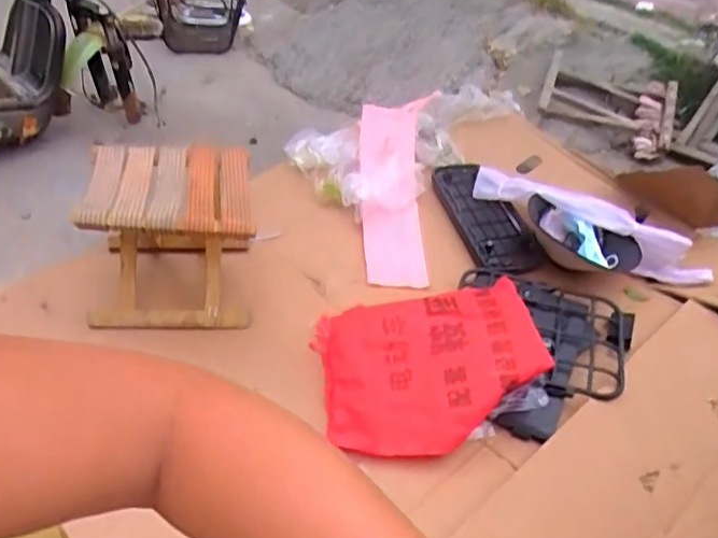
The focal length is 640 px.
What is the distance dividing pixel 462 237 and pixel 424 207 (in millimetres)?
124

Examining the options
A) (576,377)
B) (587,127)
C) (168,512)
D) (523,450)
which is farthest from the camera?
(587,127)

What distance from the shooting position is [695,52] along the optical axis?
2197 millimetres

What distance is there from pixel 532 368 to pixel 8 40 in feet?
4.553

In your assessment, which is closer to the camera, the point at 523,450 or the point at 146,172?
the point at 523,450

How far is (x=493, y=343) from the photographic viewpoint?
106.3 centimetres

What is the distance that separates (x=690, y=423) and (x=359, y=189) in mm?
767

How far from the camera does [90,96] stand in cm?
168.5

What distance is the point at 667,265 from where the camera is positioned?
4.656ft

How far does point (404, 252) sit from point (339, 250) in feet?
0.438

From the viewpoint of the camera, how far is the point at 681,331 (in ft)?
4.174

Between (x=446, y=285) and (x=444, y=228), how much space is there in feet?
0.495

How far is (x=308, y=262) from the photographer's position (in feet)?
4.263

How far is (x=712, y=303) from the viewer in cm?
134.4

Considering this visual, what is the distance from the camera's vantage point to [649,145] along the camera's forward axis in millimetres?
1865

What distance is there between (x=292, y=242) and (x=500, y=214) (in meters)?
0.482

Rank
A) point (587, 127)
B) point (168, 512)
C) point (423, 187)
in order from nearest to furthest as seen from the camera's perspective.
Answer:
point (168, 512), point (423, 187), point (587, 127)

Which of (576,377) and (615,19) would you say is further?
(615,19)

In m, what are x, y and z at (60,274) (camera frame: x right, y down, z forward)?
(-0.606, 0.012, 1.267)

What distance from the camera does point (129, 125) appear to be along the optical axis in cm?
170.1

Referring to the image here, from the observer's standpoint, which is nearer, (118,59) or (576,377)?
(576,377)

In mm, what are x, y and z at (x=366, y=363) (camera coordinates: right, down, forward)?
(11, 153, 1042)

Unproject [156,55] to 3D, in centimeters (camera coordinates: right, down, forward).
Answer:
(-63.7, -67.1, 198.9)
